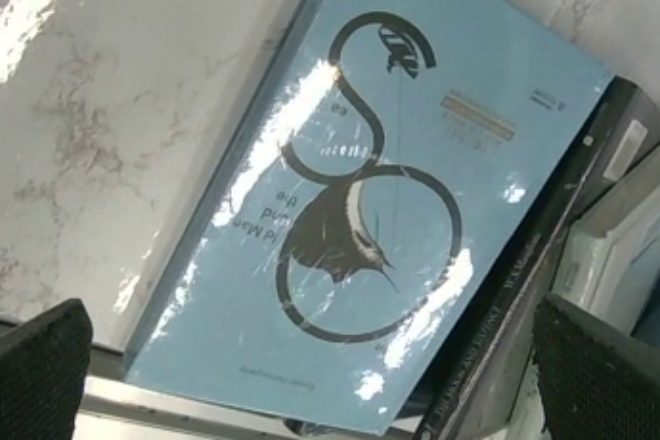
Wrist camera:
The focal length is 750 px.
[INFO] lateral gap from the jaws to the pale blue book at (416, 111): 4.4 cm to the right
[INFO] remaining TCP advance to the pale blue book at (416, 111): 15.1 cm
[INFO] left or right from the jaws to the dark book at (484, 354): right
